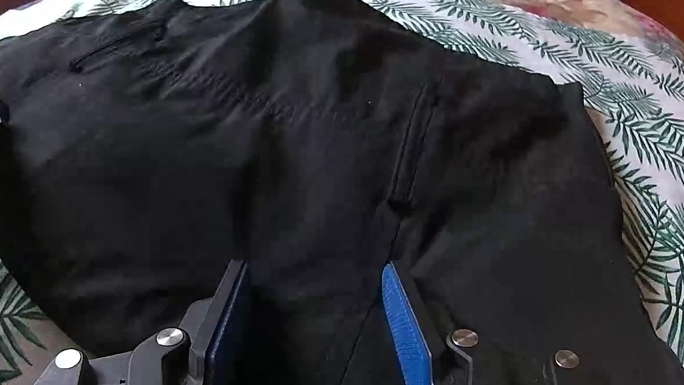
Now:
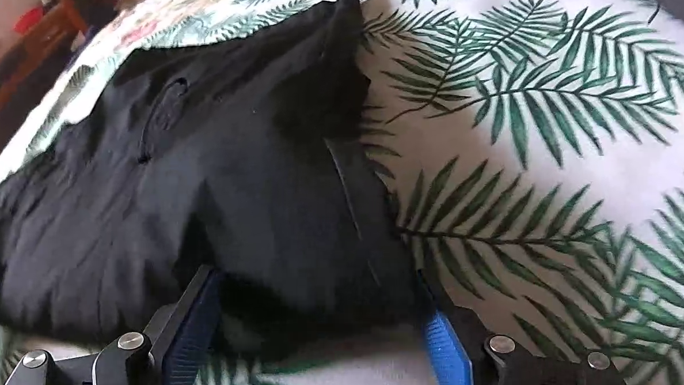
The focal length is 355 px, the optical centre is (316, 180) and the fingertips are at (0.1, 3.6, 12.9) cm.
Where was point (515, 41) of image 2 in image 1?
out of view
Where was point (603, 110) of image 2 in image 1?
out of view
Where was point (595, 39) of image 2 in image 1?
out of view
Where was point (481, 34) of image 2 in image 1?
[674, 231]
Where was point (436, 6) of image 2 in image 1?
[642, 165]
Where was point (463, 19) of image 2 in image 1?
[662, 201]
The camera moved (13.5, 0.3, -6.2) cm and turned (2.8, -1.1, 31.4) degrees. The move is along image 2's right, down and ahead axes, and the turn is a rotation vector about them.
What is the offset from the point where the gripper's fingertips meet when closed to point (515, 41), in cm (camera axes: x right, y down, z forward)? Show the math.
In image 1: out of view, so can't triangulate
Depth: about 19.8 cm
Right of the camera: about 13.4 cm
Down from the camera: about -9.3 cm
From the fingertips = (right, down, depth) - fingertips = (13.4, -9.3, 19.8) - (0.1, 3.6, 12.9) = (13.3, -12.9, 6.9) cm
Would the fingertips close on that exact spot? no
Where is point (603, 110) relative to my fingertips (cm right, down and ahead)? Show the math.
In image 1: out of view, so can't triangulate
Depth: about 13.5 cm
Right of the camera: about 14.8 cm
Down from the camera: about -3.6 cm
From the fingertips = (right, down, depth) - fingertips = (14.8, -3.6, 13.5) - (0.1, 3.6, 12.9) = (14.7, -7.2, 0.6) cm
Would the fingertips close on that exact spot? no
